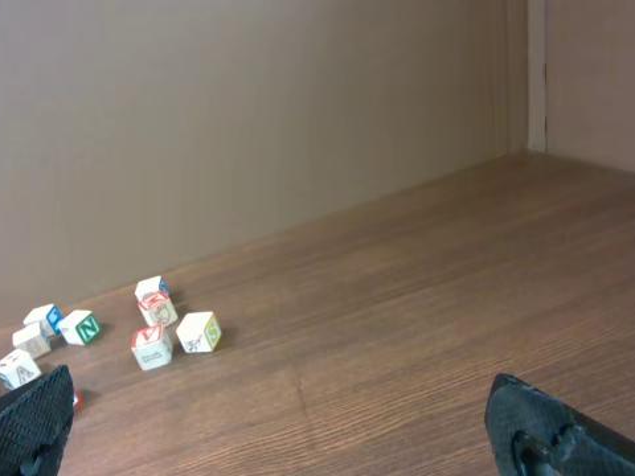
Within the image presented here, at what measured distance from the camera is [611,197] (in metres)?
0.528

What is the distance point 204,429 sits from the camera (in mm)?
339

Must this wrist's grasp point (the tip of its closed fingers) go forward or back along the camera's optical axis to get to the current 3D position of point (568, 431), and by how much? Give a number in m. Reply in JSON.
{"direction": "back", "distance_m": 0.021}

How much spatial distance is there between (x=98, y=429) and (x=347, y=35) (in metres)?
0.540

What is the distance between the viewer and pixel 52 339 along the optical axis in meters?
0.502

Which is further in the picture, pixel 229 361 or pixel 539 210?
pixel 539 210

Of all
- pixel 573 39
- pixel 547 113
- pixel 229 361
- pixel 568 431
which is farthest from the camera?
pixel 547 113

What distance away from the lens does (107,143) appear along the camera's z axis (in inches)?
20.92

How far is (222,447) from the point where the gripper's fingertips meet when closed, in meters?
0.265

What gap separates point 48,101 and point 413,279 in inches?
18.83

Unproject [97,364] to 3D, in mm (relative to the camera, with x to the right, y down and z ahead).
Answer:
(-241, 138, 447)

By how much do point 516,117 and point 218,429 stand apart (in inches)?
24.96

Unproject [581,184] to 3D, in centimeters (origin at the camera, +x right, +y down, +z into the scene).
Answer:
(33.5, -6.8, 57.5)

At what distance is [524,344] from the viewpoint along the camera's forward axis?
1.156 feet

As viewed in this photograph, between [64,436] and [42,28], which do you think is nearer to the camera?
[64,436]

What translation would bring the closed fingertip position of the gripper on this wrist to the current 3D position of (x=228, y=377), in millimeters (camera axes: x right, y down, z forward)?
(-74, 93, 293)

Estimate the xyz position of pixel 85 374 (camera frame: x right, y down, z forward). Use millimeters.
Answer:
(-247, 146, 435)

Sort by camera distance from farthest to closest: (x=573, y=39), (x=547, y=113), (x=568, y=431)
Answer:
(x=547, y=113) > (x=573, y=39) > (x=568, y=431)

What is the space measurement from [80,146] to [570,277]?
0.568m

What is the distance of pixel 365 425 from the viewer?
313 mm

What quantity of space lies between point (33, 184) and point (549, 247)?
614mm

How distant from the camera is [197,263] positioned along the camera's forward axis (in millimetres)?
616

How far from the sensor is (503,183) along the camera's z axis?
0.630 metres

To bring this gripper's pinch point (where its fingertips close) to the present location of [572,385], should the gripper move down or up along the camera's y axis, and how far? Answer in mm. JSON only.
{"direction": "down", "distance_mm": 67}

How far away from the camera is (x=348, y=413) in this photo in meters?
0.325

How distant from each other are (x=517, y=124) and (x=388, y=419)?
1.855 feet

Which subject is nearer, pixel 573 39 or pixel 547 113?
pixel 573 39
